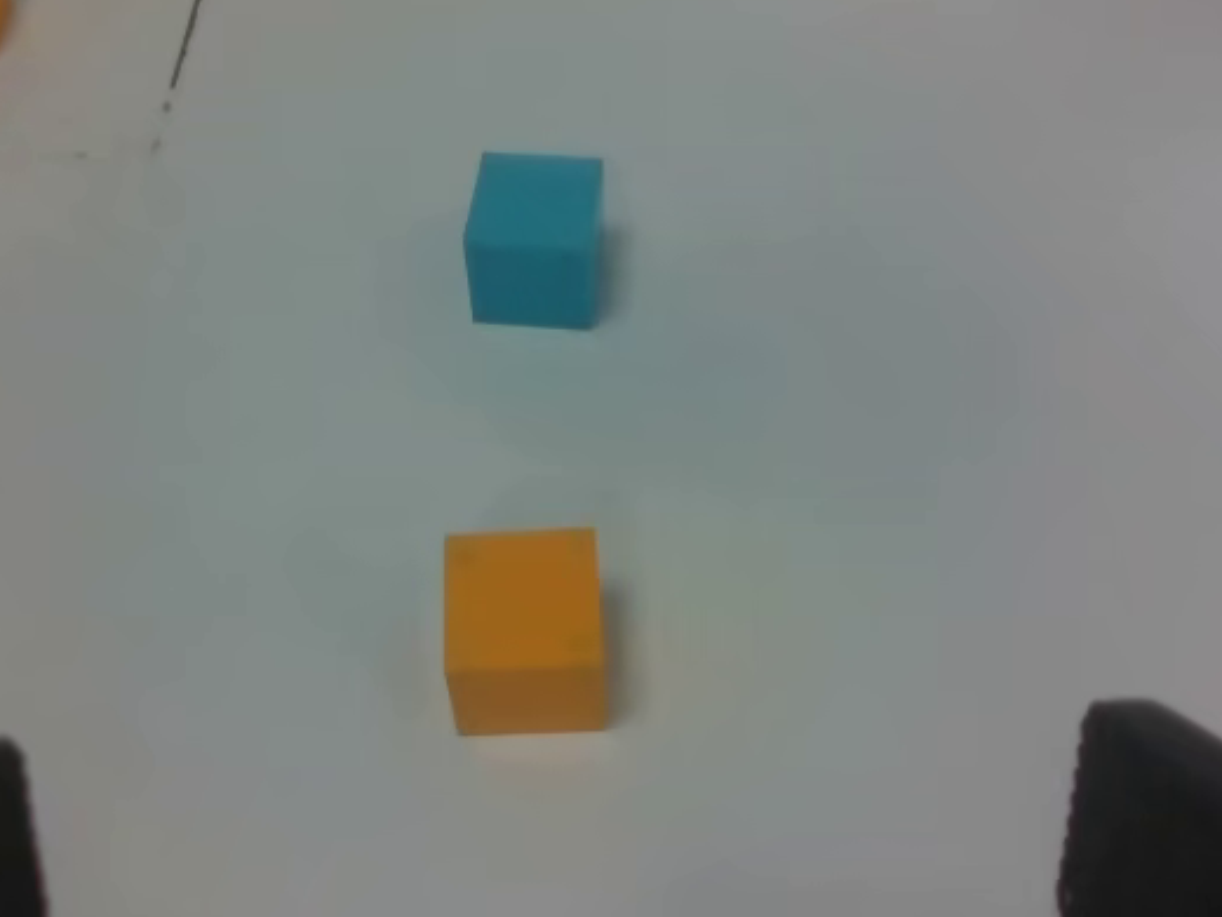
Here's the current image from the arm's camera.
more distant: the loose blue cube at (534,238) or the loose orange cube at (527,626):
The loose blue cube
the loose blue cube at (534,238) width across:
4.3 cm
